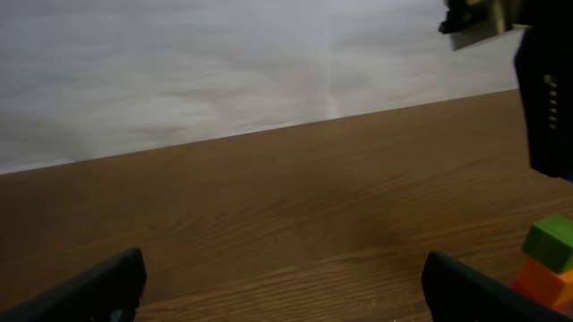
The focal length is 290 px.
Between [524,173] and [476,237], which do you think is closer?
[476,237]

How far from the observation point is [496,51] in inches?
27.22

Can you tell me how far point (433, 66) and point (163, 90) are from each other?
1.983 feet

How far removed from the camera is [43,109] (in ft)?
1.760

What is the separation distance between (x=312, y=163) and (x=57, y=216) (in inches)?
15.90

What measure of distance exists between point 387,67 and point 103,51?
575mm

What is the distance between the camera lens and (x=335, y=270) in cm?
30.6

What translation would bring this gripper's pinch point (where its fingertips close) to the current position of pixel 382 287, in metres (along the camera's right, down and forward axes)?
(0.100, 0.088, 0.186)

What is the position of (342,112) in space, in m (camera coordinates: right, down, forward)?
(0.146, -0.116, 0.680)

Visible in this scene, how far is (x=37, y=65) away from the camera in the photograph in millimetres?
503

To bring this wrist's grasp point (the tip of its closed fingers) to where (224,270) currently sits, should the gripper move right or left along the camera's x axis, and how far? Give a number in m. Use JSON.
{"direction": "left", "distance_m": 0.061}

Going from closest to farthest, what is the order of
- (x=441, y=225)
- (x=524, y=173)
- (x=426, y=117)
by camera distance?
1. (x=441, y=225)
2. (x=524, y=173)
3. (x=426, y=117)

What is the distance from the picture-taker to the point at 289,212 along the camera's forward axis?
395mm

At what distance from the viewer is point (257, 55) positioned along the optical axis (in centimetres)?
57.8

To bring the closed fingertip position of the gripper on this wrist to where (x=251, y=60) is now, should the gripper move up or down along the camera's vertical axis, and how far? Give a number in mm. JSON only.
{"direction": "up", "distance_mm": 239}

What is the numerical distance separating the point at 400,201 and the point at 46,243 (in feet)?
1.569

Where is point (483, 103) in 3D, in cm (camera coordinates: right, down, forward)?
(48.9, -14.0, 69.0)

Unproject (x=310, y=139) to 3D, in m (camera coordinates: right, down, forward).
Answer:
(0.062, -0.046, 0.595)

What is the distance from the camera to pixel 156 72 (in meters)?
0.553

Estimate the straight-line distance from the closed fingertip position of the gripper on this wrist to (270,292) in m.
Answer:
0.214

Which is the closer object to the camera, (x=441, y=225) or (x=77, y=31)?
(x=441, y=225)

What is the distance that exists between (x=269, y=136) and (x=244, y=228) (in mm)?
288

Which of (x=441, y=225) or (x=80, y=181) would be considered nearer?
(x=441, y=225)

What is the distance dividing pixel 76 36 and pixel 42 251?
360mm

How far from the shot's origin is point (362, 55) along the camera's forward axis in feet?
2.054

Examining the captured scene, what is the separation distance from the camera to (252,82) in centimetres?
60.2

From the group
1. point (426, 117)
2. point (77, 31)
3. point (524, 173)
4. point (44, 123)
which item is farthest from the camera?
point (426, 117)
